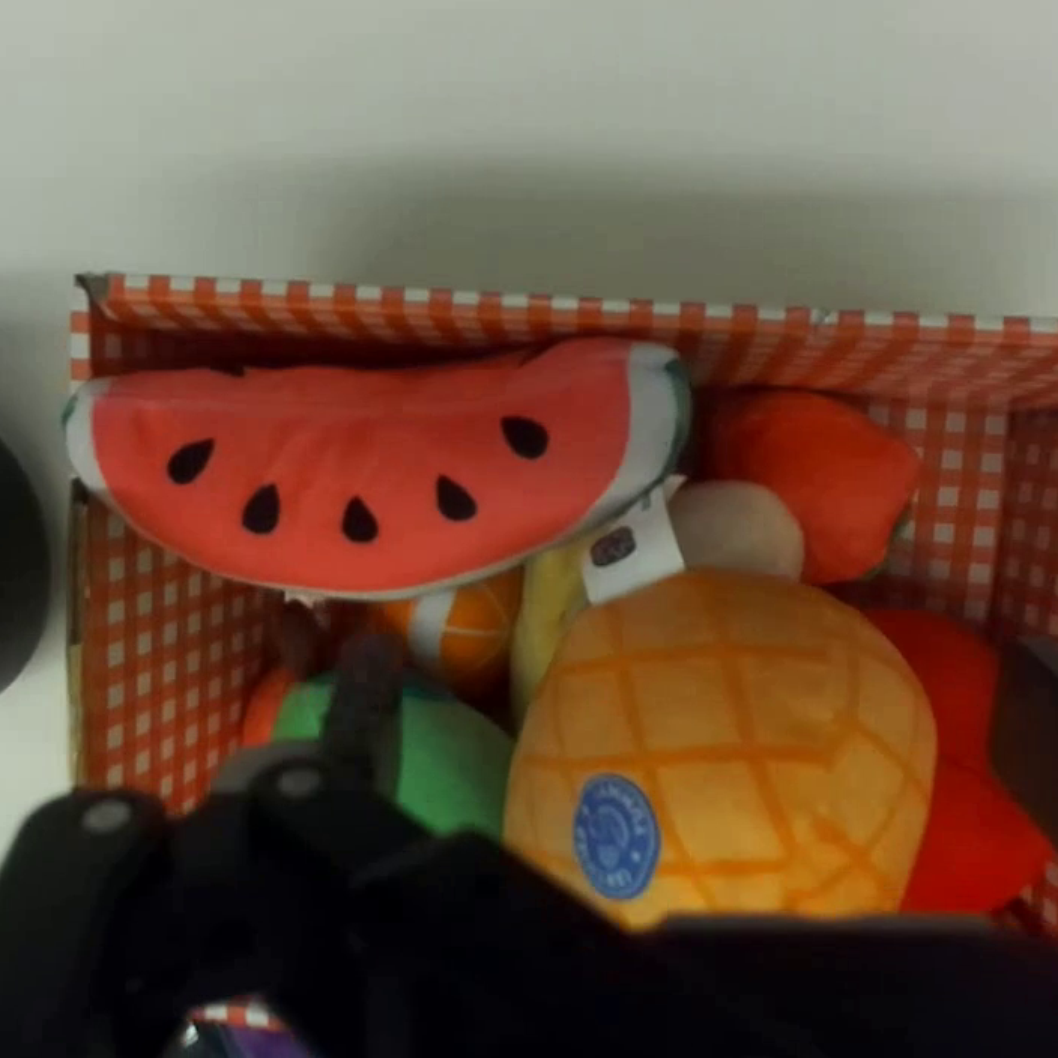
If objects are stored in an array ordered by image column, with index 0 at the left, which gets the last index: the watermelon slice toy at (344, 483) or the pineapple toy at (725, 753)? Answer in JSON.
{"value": "the pineapple toy"}

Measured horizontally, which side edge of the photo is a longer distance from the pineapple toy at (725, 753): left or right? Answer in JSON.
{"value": "left"}

